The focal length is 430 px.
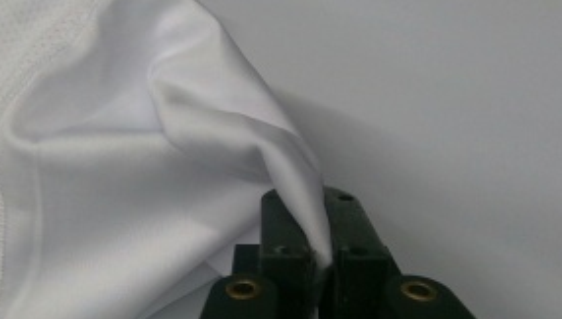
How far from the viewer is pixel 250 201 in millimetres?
124

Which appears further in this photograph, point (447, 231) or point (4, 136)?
point (447, 231)

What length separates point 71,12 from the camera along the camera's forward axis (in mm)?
148

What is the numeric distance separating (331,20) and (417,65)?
55 mm

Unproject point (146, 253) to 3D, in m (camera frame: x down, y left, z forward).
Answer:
(0.029, 0.042, 0.130)

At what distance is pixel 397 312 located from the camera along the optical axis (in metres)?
0.065

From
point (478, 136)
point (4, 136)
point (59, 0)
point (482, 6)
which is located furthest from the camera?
point (482, 6)

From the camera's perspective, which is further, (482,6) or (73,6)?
(482,6)

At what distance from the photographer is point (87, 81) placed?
14.0 centimetres

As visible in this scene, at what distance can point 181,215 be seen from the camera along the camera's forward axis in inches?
5.12

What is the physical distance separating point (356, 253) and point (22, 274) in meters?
0.121

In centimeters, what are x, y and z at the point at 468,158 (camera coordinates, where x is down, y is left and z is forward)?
(0.0, -7.6, 17.8)

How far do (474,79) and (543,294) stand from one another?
0.099m

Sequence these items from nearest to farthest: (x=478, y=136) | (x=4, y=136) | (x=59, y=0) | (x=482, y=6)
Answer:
(x=4, y=136), (x=59, y=0), (x=478, y=136), (x=482, y=6)

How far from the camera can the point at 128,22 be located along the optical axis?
5.55 inches

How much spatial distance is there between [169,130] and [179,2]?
0.145 ft

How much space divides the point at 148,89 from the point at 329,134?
0.087m

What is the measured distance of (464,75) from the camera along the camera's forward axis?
202mm

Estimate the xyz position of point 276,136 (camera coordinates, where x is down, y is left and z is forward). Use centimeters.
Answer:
(-0.5, 0.1, 10.1)

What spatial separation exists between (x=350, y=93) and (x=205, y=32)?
95 mm

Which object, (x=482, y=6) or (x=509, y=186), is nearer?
(x=509, y=186)

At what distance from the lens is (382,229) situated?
16.6 centimetres

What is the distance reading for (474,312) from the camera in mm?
144
